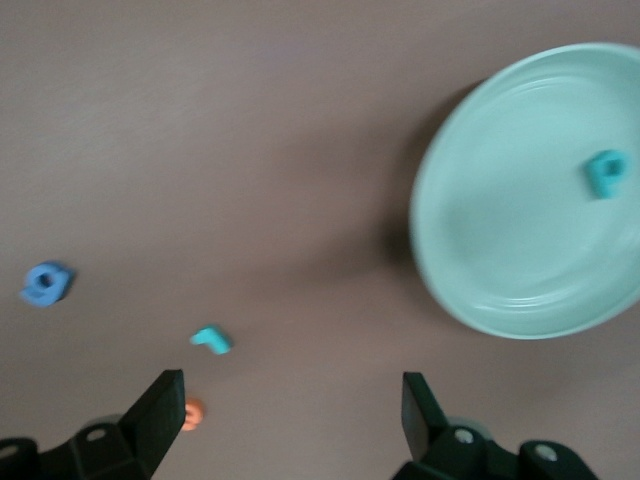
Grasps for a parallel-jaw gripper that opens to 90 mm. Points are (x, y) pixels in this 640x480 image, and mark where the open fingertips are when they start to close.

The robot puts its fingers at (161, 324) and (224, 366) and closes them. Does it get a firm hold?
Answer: No

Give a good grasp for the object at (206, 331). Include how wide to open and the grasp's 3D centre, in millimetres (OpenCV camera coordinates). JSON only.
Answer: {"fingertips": [[204, 354], [223, 316]], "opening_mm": 37, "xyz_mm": [-83, 72, 296]}

